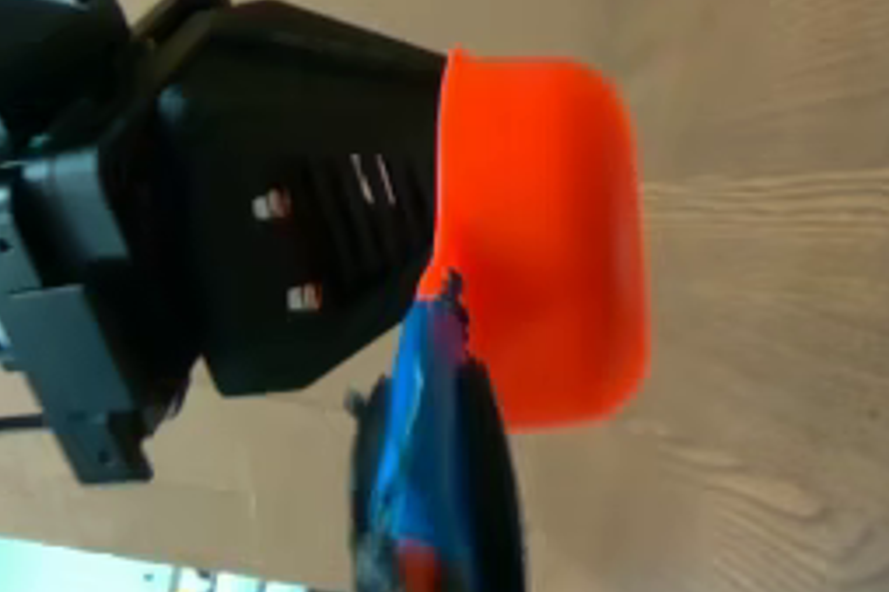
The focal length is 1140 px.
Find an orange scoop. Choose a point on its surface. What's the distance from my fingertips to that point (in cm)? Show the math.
Where the fingertips would meet: pixel (478, 582), depth ≈ 9.5 cm
Orange scoop: pixel (540, 243), depth ≈ 16.6 cm
Forward = object depth - fingertip depth = 16.6 - 9.5 = 7.1 cm
Right of the fingertips ≈ 0.9 cm
Down from the fingertips ≈ -2.3 cm
Distance = sqrt(forward^2 + right^2 + down^2) = sqrt(7.1^2 + 0.9^2 + (-2.3)^2) = 7.5 cm
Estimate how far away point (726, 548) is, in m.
0.62
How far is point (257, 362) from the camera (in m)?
0.22
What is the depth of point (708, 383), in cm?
68.4
